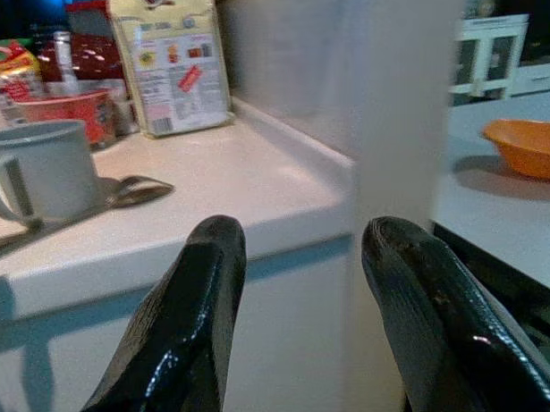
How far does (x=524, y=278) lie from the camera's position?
34.1 cm

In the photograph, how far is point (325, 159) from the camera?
0.34m

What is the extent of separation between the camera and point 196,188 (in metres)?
0.38

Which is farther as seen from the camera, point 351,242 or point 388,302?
point 351,242

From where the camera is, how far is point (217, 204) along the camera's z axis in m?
0.34

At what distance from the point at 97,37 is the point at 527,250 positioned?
2.223ft

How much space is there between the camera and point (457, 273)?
0.222 feet

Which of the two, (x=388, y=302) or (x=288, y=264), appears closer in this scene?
(x=388, y=302)

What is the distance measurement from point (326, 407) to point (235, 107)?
1.569 ft

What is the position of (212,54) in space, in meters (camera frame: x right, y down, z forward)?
(-0.098, -0.236, 0.558)

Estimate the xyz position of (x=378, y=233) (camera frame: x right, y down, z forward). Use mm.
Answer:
(26, 7, 91)

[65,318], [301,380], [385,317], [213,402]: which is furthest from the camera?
[301,380]

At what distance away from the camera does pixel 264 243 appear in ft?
1.03

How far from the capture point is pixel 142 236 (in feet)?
0.97

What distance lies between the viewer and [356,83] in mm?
282

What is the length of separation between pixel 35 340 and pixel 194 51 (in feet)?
1.43

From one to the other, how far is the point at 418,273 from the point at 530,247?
39.6cm

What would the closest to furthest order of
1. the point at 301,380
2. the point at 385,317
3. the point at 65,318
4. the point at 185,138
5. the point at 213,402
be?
the point at 213,402
the point at 385,317
the point at 65,318
the point at 301,380
the point at 185,138

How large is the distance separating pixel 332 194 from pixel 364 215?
3.8 cm

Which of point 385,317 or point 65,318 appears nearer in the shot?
point 385,317

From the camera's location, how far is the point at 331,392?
0.45 meters

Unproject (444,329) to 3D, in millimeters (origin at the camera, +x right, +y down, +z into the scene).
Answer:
(29, 21, 61)

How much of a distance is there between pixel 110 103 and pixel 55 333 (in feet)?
1.24
